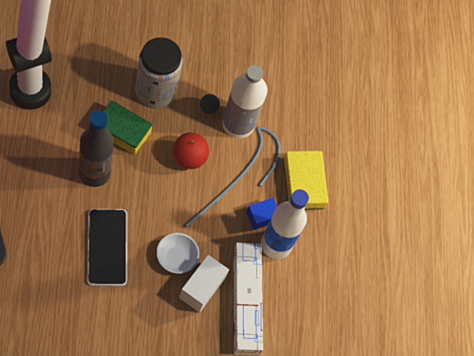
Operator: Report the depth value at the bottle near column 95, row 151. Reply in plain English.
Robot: Roughly 1.99 metres from the viewpoint.
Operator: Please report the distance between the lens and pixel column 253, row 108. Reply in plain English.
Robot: Around 2.10 metres.
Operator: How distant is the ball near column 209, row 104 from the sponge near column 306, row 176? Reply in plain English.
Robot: Somewhere around 0.24 metres.
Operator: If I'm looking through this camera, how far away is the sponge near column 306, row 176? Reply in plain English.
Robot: Looks like 2.16 metres.
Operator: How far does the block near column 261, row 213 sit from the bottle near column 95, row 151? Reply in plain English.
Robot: Roughly 0.34 metres in a straight line.
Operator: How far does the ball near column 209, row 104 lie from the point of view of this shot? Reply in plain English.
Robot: Looks like 2.19 metres.
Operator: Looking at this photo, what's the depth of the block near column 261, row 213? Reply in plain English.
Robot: The camera is 2.12 metres from the block near column 261, row 213.
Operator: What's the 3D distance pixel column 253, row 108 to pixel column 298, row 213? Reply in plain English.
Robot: 0.25 metres or so.
